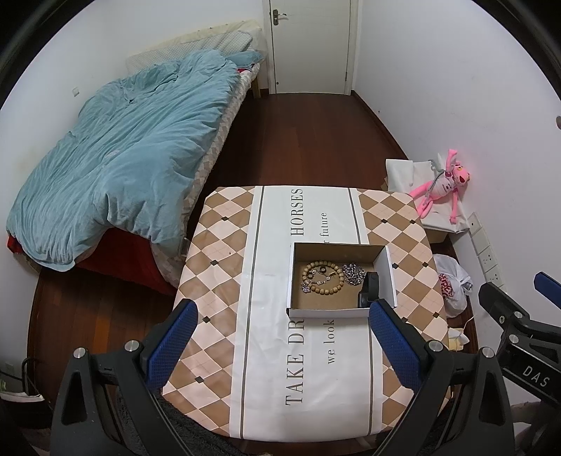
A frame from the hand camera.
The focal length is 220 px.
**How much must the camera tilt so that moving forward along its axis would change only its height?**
36°

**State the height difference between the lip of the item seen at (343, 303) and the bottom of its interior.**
0.07 meters

